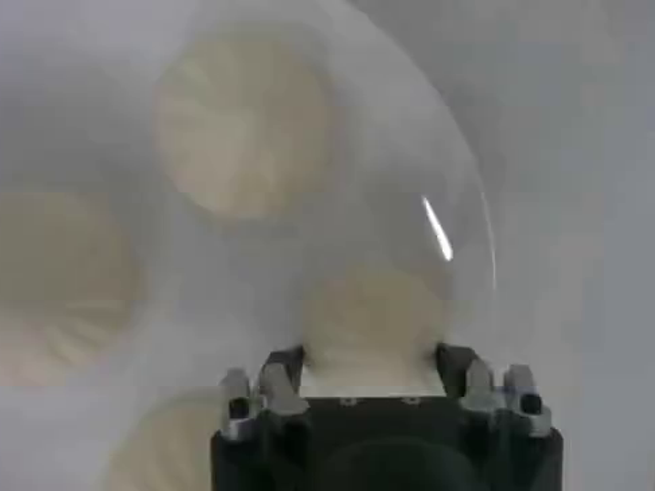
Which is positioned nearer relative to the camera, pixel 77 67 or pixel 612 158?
pixel 77 67

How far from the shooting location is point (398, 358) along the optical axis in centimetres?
20.8

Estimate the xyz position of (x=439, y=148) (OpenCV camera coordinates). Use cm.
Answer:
(6.0, -5.2, 23.9)

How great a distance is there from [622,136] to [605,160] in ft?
0.075

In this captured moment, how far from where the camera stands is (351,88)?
229 mm

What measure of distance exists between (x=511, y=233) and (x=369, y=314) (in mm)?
134

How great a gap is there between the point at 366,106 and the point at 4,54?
158 millimetres

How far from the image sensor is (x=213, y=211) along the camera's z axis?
0.742 ft

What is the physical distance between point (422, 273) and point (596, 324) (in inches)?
6.35

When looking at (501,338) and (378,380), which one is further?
(501,338)

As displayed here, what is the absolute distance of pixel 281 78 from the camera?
219 mm

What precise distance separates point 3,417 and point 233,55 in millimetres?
199

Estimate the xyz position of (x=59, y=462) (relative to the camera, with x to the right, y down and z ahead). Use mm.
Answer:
(-130, 105, 219)

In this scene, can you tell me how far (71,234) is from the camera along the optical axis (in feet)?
0.676

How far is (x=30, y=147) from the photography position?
202 mm

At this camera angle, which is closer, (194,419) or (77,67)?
(77,67)

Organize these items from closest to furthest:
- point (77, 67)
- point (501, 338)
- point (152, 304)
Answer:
point (77, 67) → point (152, 304) → point (501, 338)

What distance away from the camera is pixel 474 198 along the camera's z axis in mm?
245

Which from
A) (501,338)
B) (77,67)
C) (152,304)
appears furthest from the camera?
(501,338)

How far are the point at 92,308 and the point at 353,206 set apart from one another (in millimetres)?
137

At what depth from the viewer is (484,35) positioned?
270 millimetres

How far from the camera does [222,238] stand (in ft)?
0.764

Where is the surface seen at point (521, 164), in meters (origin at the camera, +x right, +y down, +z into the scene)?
(0.127, -0.053, 0.285)
